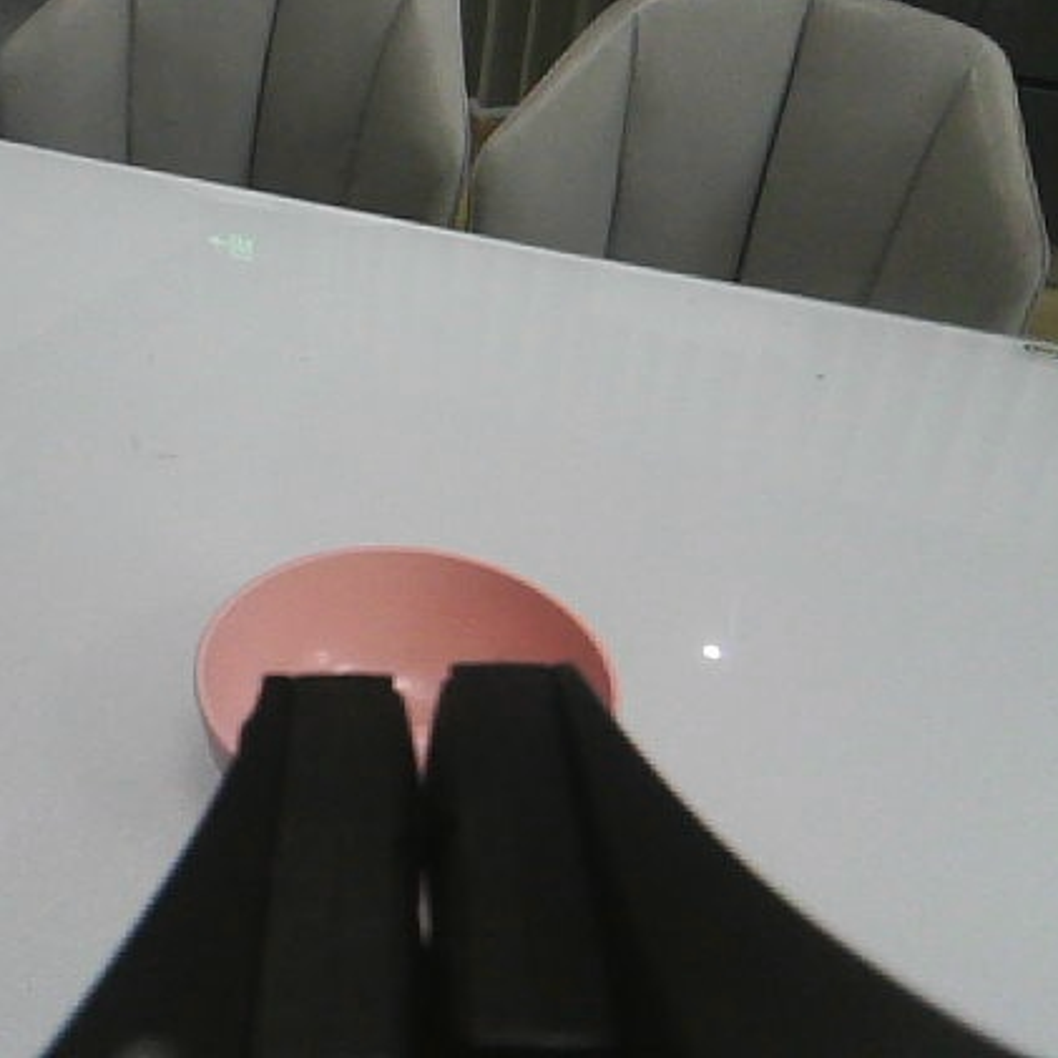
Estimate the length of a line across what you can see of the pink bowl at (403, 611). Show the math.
Physical span ≈ 13.4 cm
Edge pixels: (198, 655), (598, 645)
Span in the image = sqrt((598 - 198)^2 + (655 - 645)^2) = 400 px
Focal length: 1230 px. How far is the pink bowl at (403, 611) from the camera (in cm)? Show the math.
Distance from the camera = focal length * physical span / span in the image = 1230 * 13.4 / 400 = 41.2 cm
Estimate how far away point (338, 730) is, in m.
0.099
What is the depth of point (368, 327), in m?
0.765
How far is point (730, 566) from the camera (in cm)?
56.6
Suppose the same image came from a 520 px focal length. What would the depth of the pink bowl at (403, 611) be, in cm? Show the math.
Distance from the camera = focal length * physical span / span in the image = 520 * 13.4 / 400 = 17.4 cm
